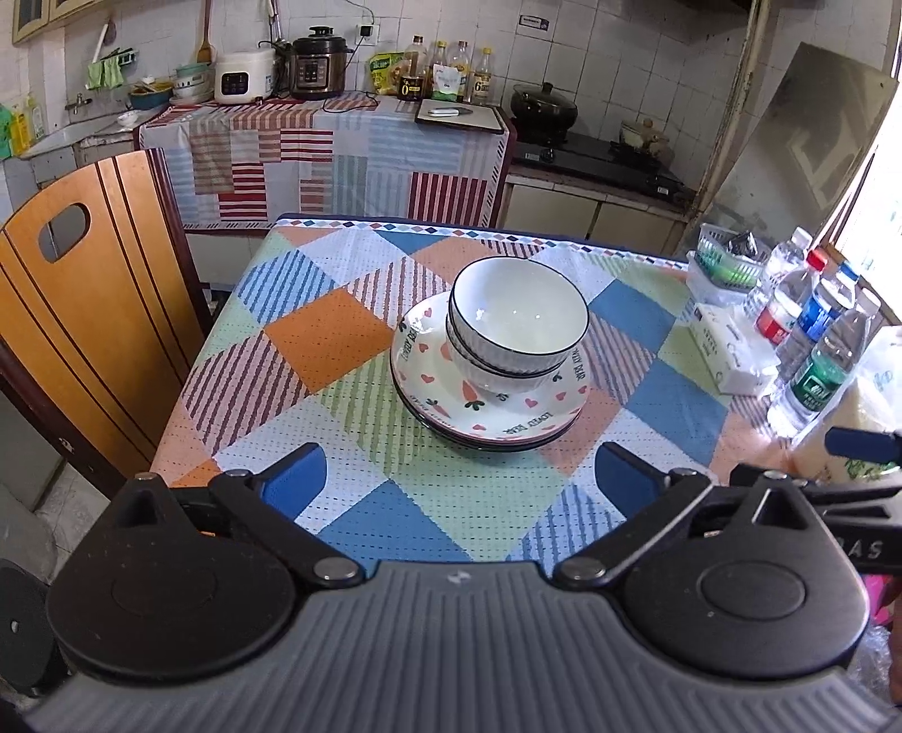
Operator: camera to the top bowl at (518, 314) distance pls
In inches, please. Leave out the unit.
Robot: 13.8
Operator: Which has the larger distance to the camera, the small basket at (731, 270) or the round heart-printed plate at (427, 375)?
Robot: small basket
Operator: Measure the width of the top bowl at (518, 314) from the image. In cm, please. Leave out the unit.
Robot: 11.5
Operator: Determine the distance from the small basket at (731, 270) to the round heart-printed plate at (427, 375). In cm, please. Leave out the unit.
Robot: 51.1
